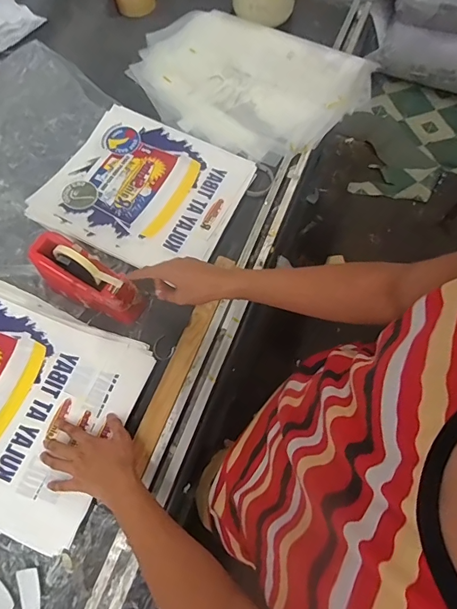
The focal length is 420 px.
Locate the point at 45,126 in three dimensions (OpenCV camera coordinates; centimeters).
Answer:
(-43.2, -42.1, 98.3)

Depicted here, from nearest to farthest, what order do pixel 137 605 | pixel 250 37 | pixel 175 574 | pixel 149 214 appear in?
pixel 175 574
pixel 137 605
pixel 149 214
pixel 250 37

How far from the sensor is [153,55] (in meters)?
1.074

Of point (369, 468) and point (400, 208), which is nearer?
point (369, 468)

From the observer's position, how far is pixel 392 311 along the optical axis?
0.525 meters

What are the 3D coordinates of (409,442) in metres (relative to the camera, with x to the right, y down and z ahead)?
(0.121, 0.093, 0.279)

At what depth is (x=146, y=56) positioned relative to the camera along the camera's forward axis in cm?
107.2

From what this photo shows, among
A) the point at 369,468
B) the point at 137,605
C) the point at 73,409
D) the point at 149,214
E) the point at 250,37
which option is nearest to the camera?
the point at 369,468

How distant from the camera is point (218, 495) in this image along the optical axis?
0.655m

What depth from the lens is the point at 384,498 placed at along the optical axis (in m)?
0.277

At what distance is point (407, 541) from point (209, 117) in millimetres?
971

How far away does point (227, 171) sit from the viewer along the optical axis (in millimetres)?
905

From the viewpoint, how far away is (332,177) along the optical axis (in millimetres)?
1899

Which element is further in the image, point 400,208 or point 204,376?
point 400,208

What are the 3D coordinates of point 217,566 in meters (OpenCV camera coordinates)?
(-0.012, 0.294, 0.467)

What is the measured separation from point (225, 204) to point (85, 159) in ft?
1.107

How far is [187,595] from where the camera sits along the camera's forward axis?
42.3 cm

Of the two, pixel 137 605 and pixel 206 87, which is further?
pixel 206 87

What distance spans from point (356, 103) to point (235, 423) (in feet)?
2.773

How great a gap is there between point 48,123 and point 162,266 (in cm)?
57.2

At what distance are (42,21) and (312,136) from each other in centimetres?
79.0

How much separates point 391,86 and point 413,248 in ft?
2.766

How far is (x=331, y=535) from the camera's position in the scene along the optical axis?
31.3 cm
